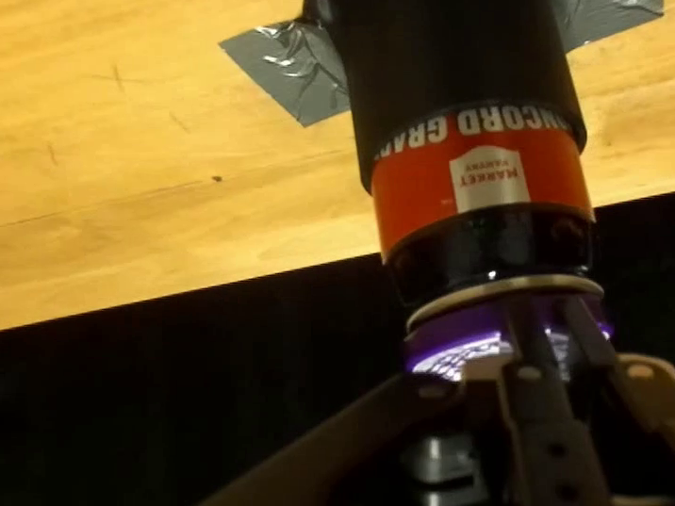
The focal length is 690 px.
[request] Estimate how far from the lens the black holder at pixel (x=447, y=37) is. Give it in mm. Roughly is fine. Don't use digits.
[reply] Two hundred sixteen millimetres
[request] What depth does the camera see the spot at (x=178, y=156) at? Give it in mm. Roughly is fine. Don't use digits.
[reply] Three hundred fifty-three millimetres
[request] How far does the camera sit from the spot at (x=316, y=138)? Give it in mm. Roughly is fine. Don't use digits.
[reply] Three hundred forty-eight millimetres
